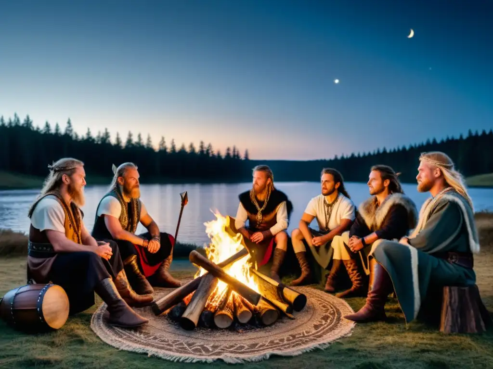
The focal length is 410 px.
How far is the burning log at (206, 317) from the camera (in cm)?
430.5
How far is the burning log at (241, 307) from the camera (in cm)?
433.2
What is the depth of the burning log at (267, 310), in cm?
435.2
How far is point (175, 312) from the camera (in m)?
4.53
